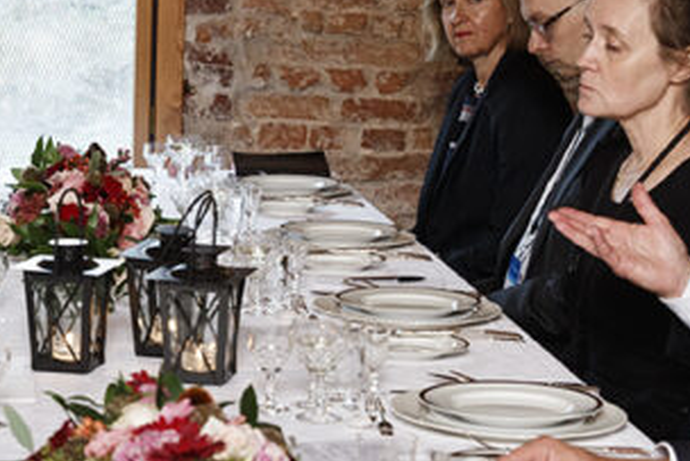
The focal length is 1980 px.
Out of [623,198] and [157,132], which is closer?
[623,198]

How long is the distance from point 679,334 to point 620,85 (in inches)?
22.0

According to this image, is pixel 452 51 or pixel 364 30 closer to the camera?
pixel 452 51

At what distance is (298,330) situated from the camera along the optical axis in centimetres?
288

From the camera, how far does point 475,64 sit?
219 inches

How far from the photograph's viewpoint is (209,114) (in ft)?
23.2

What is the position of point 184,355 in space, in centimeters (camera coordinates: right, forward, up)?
(-24, 303, -19)

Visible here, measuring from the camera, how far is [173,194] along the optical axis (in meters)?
4.27

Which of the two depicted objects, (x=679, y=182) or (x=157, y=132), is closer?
(x=679, y=182)

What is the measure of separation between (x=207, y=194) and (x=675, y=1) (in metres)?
1.20

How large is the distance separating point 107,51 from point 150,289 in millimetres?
4049

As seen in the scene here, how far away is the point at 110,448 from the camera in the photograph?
1.91 metres

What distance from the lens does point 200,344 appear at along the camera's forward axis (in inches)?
119

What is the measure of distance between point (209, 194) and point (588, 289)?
1.00 meters

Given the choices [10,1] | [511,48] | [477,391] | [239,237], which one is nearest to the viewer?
[477,391]

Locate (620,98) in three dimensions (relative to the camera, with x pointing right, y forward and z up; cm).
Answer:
(52, 383, 25)

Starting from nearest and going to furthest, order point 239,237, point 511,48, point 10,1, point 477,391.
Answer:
point 477,391 < point 239,237 < point 511,48 < point 10,1

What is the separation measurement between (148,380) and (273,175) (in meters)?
3.26

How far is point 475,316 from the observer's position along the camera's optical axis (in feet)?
11.8

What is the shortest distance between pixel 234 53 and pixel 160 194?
267 cm

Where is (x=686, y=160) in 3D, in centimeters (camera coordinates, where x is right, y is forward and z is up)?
(63, 377, 13)

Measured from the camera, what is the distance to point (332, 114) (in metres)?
7.12

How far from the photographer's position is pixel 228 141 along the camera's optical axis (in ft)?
23.3
